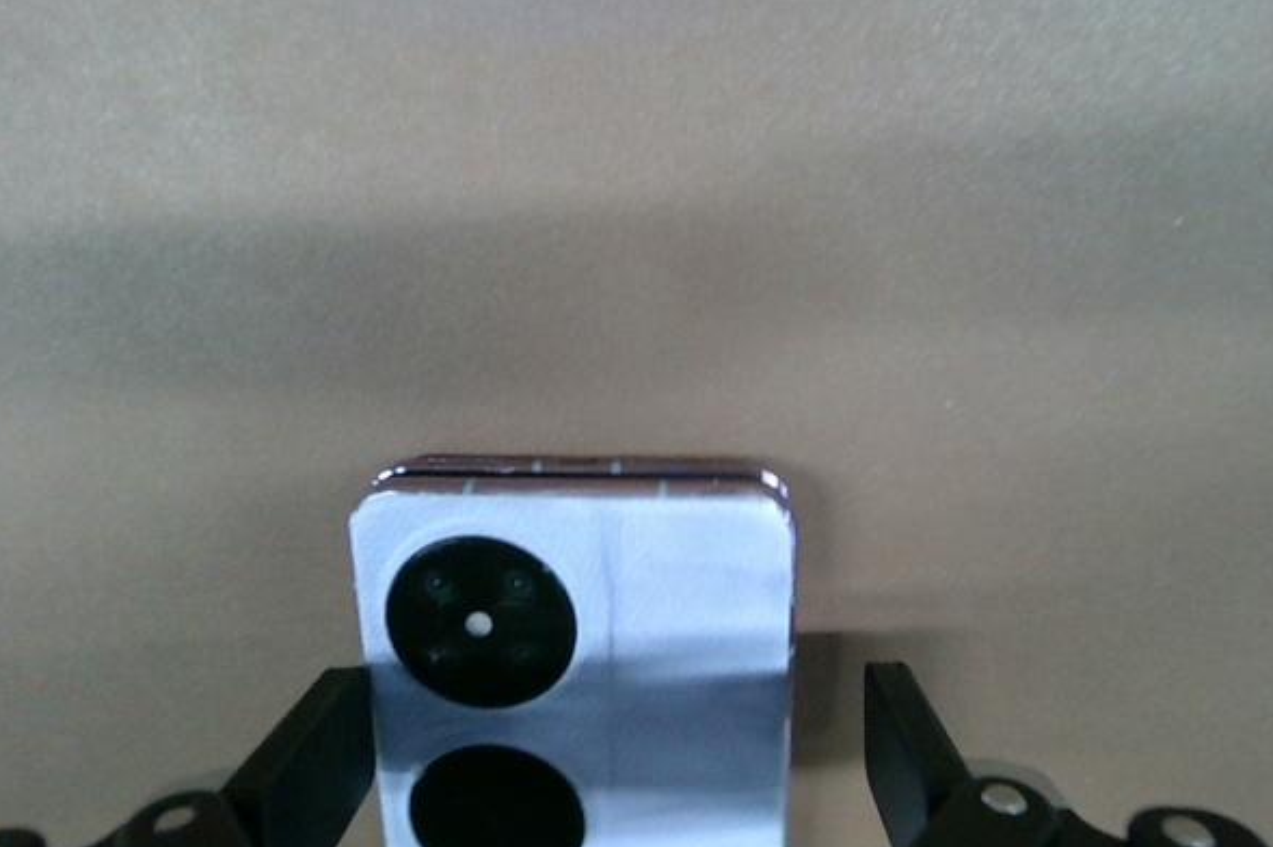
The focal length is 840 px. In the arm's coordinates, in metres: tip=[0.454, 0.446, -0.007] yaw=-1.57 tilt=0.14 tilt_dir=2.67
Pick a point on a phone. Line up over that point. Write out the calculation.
Phone: pixel (573, 688)
Going straight down, the gripper lands at: (619, 679)
Gap right in the image ≈ -0.005 m
Gap up in the image ≈ 0.012 m
Image right, in the arm's axes = (cos(yaw), sin(yaw)) = (cos(-1.57), sin(-1.57)) = (0.001, -1.000)
Image up, in the arm's axes = (-sin(yaw), cos(yaw)) = (1.000, 0.001)
Move = gap right * image right + gap up * image up = -0.005 * (0.001, -1.000) + 0.012 * (1.000, 0.001) = (0.012, 0.005) m
Goal = tip + move = (0.454, 0.446) + (0.012, 0.005) = (0.466, 0.451) m
Distance to move = sqrt(0.012^2 + 0.005^2) = 0.013 m
Lined up before moving (within 0.02 m)? 0.013 < 0.02, so yes
